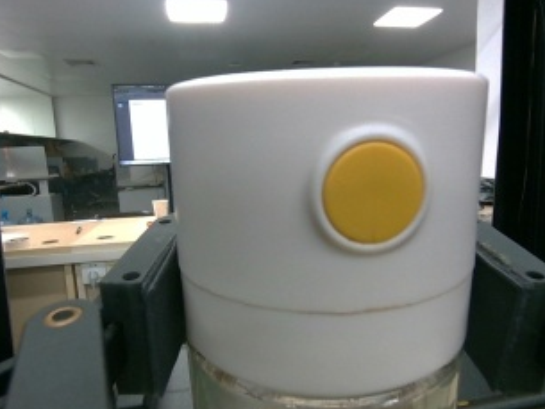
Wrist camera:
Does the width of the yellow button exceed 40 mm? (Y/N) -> N
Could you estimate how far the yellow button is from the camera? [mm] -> Roughly 53 mm
